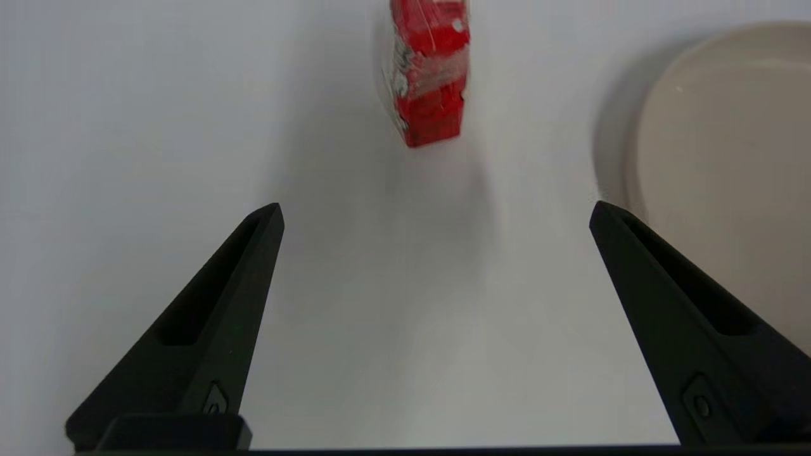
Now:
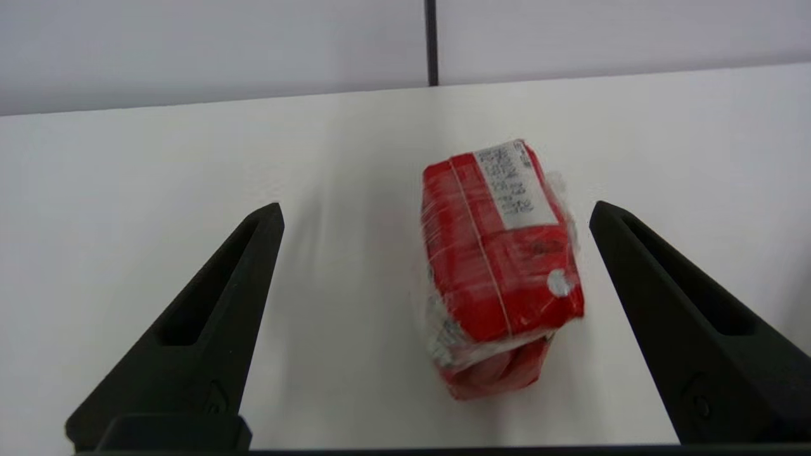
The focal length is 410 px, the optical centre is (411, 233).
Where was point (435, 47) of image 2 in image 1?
out of view
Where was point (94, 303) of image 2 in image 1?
[148, 111]
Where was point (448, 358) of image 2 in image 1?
[405, 86]
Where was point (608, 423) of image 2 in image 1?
[501, 163]
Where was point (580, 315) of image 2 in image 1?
[468, 44]
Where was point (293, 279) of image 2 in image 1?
[295, 90]
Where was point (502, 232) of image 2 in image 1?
[430, 4]
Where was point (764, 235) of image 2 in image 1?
[610, 56]
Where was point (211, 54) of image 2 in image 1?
out of view
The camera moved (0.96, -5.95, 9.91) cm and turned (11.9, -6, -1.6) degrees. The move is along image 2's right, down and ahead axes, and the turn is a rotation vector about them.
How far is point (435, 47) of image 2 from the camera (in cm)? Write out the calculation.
In image 1: out of view, so can't triangulate
Depth ≈ 23.9 cm
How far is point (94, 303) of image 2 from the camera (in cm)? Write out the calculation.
In image 1: (148, 111)
Lens distortion: small
Corrected for the turn = (148, 111) rotated by (-11.9, 6, 1.6) degrees = (216, 198)
Parallax in x = 216 - 94 = 122 px
Pixels from centre = 216 - 411 = -195 px
Depth = (focal length × move right - pixels from centre × move ahead) / parallax = (410 × 0.96 - (-195) × 9.91) / 122 = (393.6 - (-1932.45)) / 122 = 2326.05 / 122 = 19.1 cm
